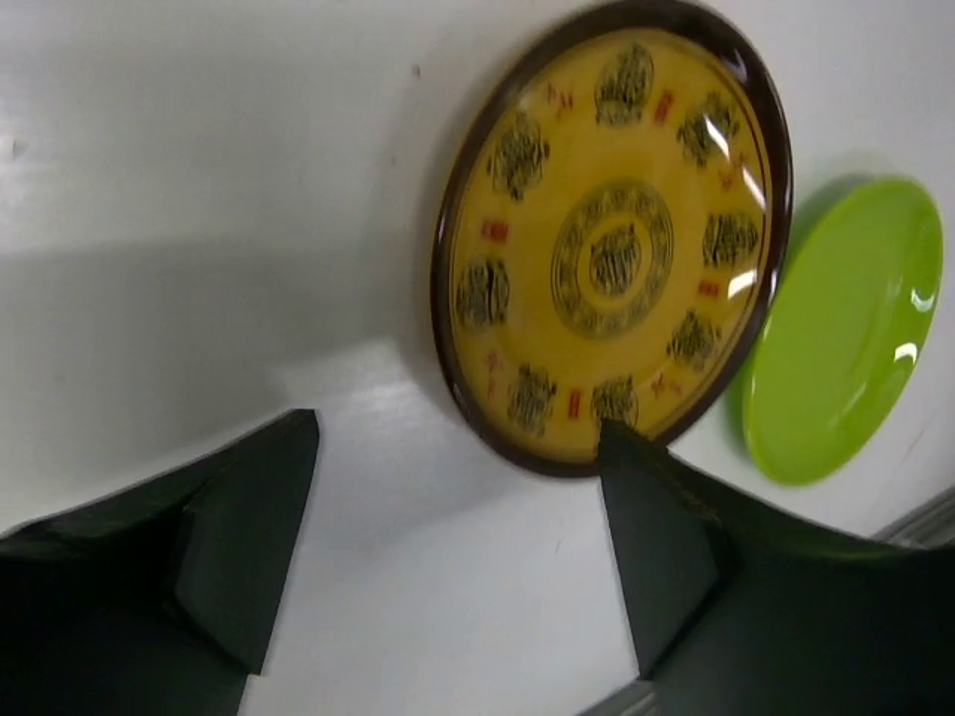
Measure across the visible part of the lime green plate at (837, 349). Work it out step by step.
Actual size ~ 15.1 cm
Edge pixels: (784, 482), (906, 179)
Apparent size = sqrt((906 - 784)**2 + (482 - 179)**2) = 327 px
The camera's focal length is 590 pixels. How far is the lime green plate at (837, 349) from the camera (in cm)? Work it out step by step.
Depth = focal length * actual size / apparent size = 590 * 15.1 / 327 = 27.2 cm
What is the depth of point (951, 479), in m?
0.46
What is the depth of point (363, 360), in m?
0.16
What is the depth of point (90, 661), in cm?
6.6
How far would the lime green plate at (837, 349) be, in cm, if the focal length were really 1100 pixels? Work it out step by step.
Depth = focal length * actual size / apparent size = 1100 * 15.1 / 327 = 50.8 cm
